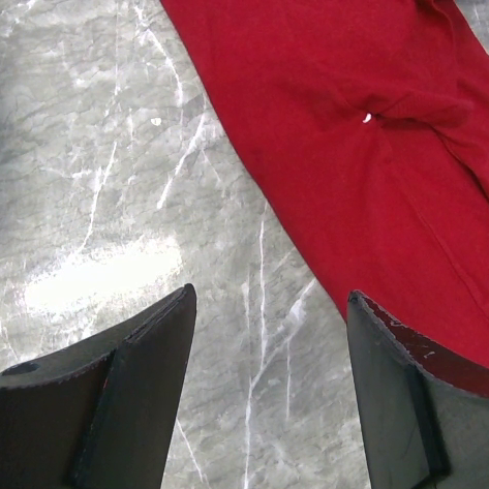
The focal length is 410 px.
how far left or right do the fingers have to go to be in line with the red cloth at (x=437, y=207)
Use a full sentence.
With respect to the gripper tips, the lateral displacement of the red cloth is 13.4 centimeters right.

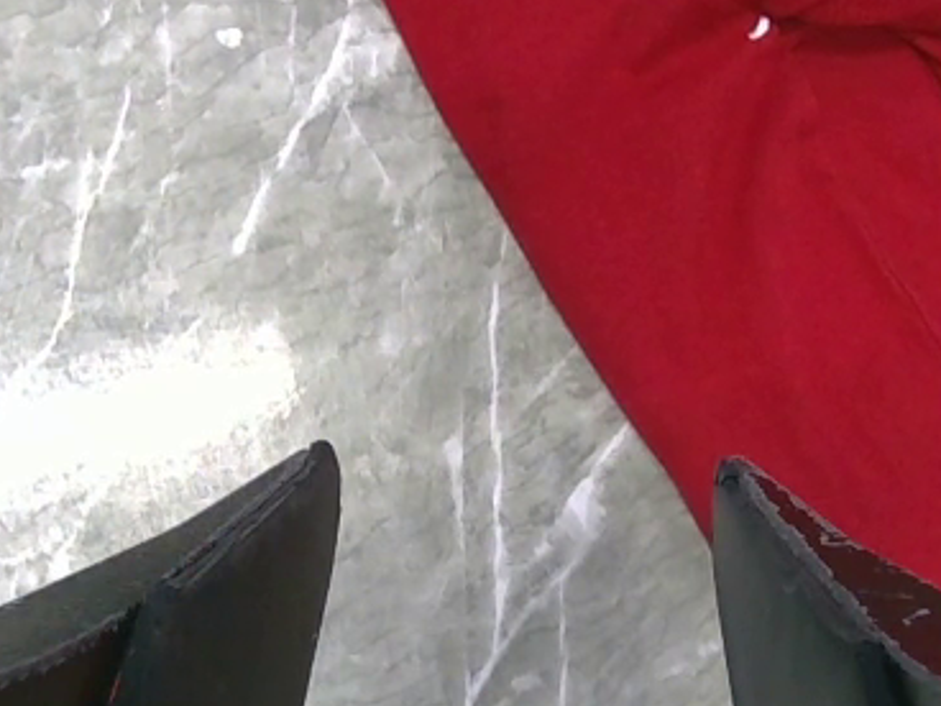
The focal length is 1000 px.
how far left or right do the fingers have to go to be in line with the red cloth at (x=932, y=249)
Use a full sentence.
With respect to the gripper tips, the lateral displacement of the red cloth is 13.2 centimeters right.

